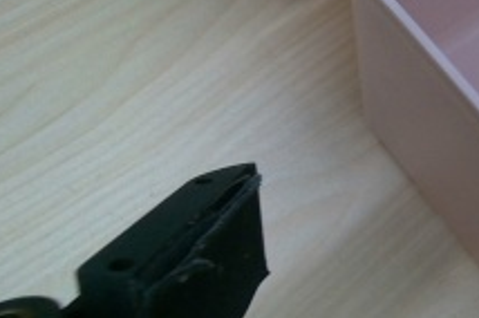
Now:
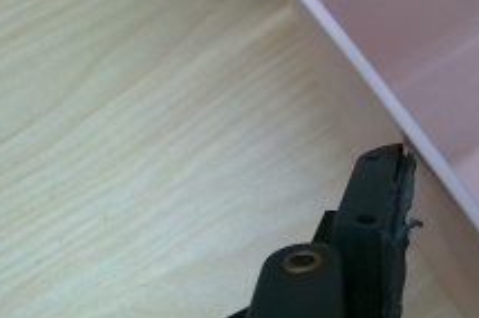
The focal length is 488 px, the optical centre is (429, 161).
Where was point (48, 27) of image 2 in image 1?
[79, 14]
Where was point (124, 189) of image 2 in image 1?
[167, 166]
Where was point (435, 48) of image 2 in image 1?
[449, 34]
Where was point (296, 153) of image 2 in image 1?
[326, 131]
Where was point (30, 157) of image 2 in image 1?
[74, 138]
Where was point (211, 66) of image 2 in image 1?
[240, 50]
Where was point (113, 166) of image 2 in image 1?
[155, 146]
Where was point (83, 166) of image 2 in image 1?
[127, 146]
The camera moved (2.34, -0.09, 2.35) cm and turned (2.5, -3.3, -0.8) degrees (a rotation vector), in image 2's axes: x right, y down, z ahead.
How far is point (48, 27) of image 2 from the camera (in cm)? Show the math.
In image 1: (79, 14)
Lens distortion: too large to triangulate
Estimated depth ≈ 23.6 cm
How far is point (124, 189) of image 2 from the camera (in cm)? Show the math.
In image 1: (167, 166)
Lens distortion: small
Corrected for the turn = (167, 166) rotated by (-2.5, 3.3, 0.8) degrees = (202, 184)
Shift in x = 202 - 124 = 78 px
Pixels from centre = 202 - 429 = -227 px
Depth = (focal length * move right - pixels from centre * move ahead) / shift = (488 * 2.34 - (-227) * 2.35) / 78 = (1141.92 - (-533.45)) / 78 = 1675.37 / 78 = 21.5 cm
